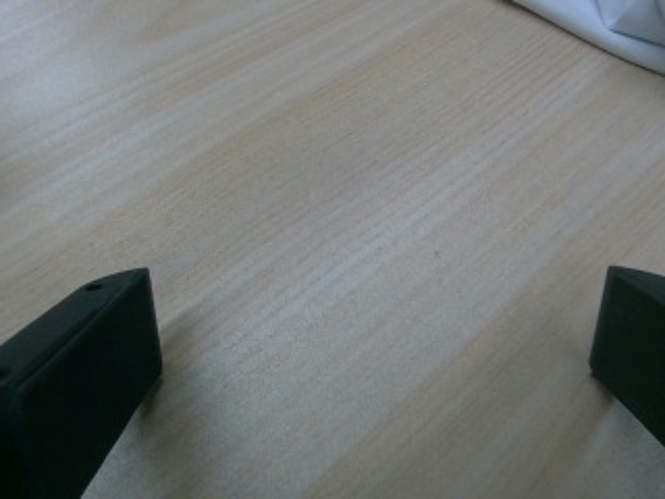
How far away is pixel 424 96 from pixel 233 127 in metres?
0.06

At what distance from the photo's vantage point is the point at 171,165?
12.9 centimetres

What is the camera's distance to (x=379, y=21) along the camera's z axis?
0.16 meters

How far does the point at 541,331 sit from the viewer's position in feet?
0.34

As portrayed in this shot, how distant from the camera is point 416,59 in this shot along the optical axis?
150mm

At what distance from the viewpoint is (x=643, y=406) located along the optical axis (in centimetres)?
7.5

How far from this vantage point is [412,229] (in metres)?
0.12

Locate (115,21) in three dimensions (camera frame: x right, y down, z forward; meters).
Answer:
(-0.075, -0.079, 0.157)

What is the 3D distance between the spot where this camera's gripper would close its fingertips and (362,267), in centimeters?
0.5

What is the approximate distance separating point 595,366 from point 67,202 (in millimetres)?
138

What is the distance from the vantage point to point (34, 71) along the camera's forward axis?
0.482 ft

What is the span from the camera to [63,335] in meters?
0.06

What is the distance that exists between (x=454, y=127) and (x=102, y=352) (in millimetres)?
111

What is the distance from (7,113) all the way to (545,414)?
0.17 meters

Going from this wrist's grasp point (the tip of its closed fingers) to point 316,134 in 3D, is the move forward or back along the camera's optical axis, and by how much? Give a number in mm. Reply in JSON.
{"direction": "forward", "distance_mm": 21}

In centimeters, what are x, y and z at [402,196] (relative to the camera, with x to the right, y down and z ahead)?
(1.9, -1.5, 12.4)

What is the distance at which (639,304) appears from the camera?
7.3 centimetres

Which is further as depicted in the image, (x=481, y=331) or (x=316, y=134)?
(x=316, y=134)

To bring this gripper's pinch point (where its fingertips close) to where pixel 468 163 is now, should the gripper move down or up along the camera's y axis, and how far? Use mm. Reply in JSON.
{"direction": "up", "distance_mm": 32}

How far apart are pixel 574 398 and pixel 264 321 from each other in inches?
2.82

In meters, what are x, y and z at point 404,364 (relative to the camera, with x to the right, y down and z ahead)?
(0.016, 0.026, 0.102)

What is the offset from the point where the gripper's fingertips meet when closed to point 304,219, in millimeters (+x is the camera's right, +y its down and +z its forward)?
(-19, -16, 7)

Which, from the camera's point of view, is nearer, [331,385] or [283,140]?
[331,385]

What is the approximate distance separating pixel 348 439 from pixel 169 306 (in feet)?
0.17

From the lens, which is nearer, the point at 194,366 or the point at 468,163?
the point at 194,366
